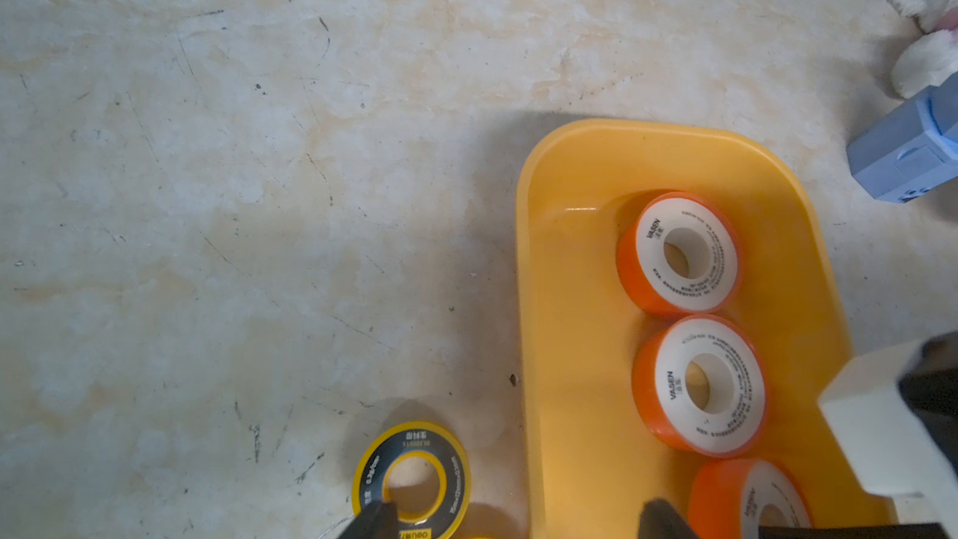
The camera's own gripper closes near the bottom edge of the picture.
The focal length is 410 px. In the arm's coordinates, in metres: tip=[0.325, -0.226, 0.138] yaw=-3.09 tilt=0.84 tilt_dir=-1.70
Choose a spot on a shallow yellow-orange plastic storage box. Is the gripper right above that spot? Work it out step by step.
Shallow yellow-orange plastic storage box: at (602, 165)
Where the gripper would land: (479, 479)
Offset right in the picture: about 0.058 m
Offset up in the picture: about 0.154 m
Picture right, in the arm's axes = (cos(yaw), sin(yaw)) = (cos(-3.09), sin(-3.09)) = (-0.999, -0.052)
Picture up, in the arm's axes = (-sin(yaw), cos(yaw)) = (0.052, -0.999)
Move = offset right * picture right + offset up * picture up = 0.058 * (-0.999, -0.052) + 0.154 * (0.052, -0.999) = (-0.050, -0.157) m
Goal = tip + move = (0.325, -0.226) + (-0.050, -0.157) = (0.275, -0.383) m
Distance to move = sqrt((-0.050)^2 + (-0.157)^2) = 0.165 m
Lined up (within 0.02 m)? 0.165 >= 0.02, so no
